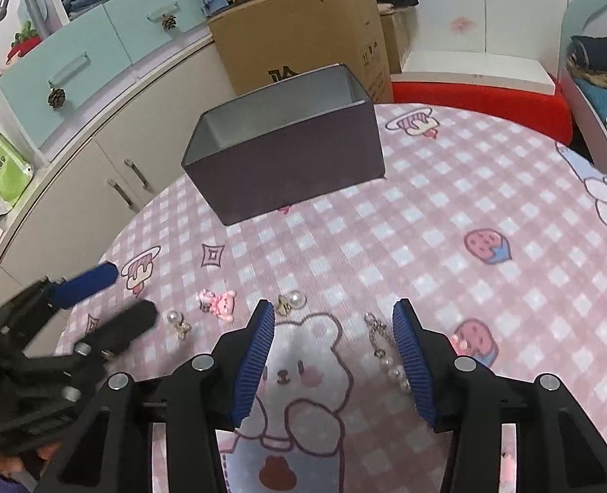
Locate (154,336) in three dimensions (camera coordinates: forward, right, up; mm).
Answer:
(204, -116, -70)

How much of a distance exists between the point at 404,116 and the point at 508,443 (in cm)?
28.6

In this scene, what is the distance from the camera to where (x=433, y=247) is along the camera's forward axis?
0.175 metres

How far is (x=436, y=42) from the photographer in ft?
3.450

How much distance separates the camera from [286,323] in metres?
0.179

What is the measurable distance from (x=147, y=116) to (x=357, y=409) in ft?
2.733

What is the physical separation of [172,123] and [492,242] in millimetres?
859

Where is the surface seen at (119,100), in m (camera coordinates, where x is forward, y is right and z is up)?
(0.599, -0.490, 0.365)

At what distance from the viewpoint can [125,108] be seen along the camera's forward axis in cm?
61.6

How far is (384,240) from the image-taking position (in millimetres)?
191

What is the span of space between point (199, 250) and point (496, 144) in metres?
0.272

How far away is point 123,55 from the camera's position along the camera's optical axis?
0.621 meters

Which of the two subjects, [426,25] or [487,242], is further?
[426,25]

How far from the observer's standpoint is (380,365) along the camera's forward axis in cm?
14.5

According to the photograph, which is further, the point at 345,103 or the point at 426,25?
the point at 426,25

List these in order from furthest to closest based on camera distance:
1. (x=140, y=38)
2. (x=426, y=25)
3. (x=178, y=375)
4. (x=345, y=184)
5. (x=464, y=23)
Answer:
(x=426, y=25)
(x=464, y=23)
(x=140, y=38)
(x=345, y=184)
(x=178, y=375)

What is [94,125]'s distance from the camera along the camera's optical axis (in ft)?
1.820
